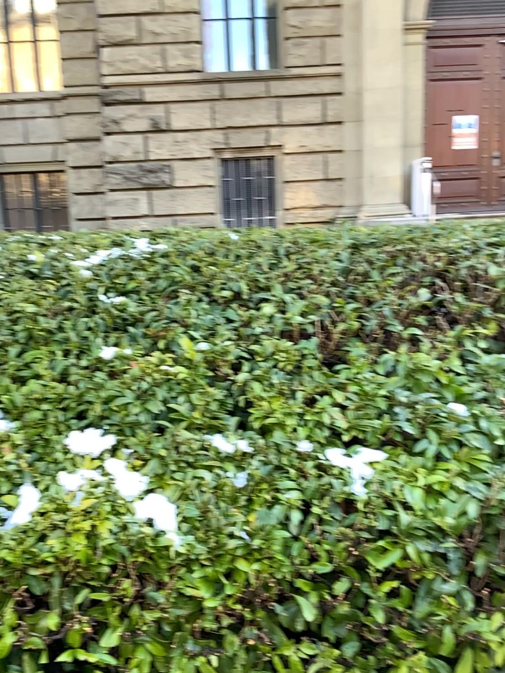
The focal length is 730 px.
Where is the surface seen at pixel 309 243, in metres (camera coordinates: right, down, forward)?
(0.25, -0.42, 3.29)

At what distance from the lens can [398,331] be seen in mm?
2707

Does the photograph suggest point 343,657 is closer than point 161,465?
Yes

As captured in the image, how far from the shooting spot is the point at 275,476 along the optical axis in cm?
215

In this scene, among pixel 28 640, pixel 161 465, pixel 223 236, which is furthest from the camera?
pixel 223 236

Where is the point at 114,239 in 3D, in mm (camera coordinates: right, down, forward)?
(-663, -464, 3481)

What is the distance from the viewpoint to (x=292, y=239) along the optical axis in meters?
3.33

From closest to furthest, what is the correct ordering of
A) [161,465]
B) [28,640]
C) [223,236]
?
[28,640], [161,465], [223,236]

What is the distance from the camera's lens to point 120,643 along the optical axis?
6.50ft

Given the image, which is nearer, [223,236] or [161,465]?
[161,465]

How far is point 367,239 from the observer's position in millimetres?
3297

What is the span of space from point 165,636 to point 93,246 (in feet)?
6.29

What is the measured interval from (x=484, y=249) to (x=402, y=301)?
0.63 metres

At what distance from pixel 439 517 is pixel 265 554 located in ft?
1.68

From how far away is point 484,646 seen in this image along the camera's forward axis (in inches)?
80.6

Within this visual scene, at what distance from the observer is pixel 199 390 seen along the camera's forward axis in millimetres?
2415

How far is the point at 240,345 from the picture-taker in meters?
2.64

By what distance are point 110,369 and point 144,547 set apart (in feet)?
2.38

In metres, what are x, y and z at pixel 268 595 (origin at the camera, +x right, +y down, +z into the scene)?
(0.05, 0.74, 2.06)

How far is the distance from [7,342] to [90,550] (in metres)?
0.96

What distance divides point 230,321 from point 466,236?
1258 mm

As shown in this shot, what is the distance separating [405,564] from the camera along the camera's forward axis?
2.00 meters
